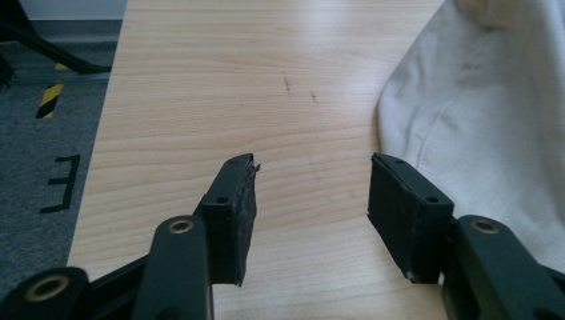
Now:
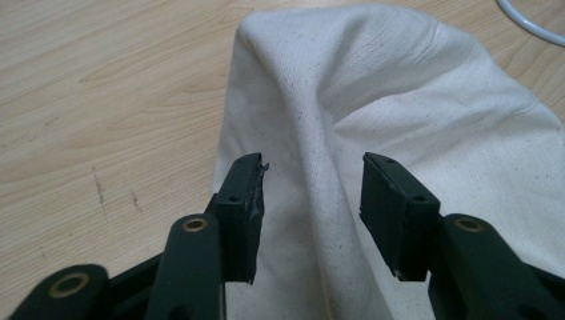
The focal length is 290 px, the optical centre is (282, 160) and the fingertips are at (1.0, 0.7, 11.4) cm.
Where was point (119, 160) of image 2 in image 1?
[304, 73]
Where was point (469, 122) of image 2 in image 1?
out of view
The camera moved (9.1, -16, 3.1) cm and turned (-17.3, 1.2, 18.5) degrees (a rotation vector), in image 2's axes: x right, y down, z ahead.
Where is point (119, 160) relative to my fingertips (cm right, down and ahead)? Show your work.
In image 1: (304, 73)
Lens distortion: small
With the camera's turn undone = (304, 73) rotated by (17.3, -1.2, -18.5) degrees = (252, -36)
Disparity in y = -36 - 160 = -196 px
Pixels from centre = -36 - 160 = -196 px
Depth = (focal length × move down - pixels from centre × move ahead) / disparity = (290 × (-16) - (-196) × 3.1) / (-196) = (-4640 - (-607.6)) / (-196) = -4032.4 / (-196) = 20.6 cm
Right of the camera = (x - centre x) × depth / focal length = (119 - 282) × 20.6 / 290 = -11.6 cm
Down from the camera = (y - centre y) × depth / focal length = (160 - 160) × 20.6 / 290 = 0.0 cm
From the fingertips = (right, down, depth) - fingertips = (-11.6, 0.0, 20.6) - (1.0, 0.7, 11.4) = (-12.6, -0.7, 9.2) cm
Is that point where the fingertips would close? no
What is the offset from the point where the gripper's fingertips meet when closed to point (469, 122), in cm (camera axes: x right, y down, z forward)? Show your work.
In image 1: out of view, so can't triangulate
Estimated depth ≈ 14.6 cm
Right of the camera = (x - centre x) × depth / focal length = (469 - 282) × 14.6 / 290 = 9.4 cm
Down from the camera = (y - centre y) × depth / focal length = (122 - 160) × 14.6 / 290 = -1.9 cm
From the fingertips = (right, down, depth) - fingertips = (9.4, -1.9, 14.6) - (1.0, 0.7, 11.4) = (8.4, -2.6, 3.2) cm
Is that point where the fingertips would close? no
